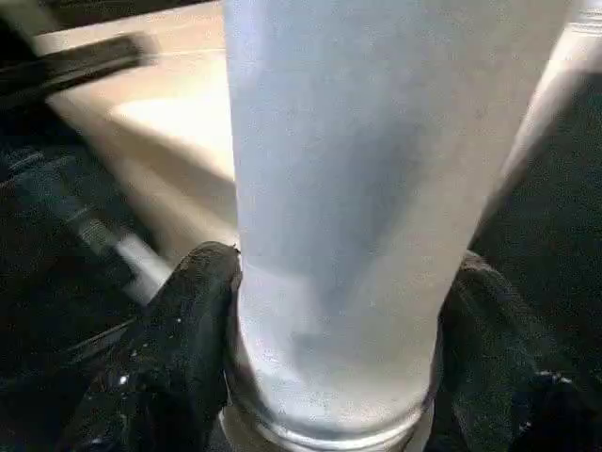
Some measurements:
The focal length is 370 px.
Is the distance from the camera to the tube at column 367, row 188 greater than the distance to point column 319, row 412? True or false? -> False
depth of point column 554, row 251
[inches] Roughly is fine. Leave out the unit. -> 7
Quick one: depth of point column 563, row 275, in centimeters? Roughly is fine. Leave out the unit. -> 19
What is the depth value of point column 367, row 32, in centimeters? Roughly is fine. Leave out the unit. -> 4
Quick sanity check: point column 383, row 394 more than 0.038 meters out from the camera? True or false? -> True
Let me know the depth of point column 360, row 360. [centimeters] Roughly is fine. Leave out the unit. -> 7
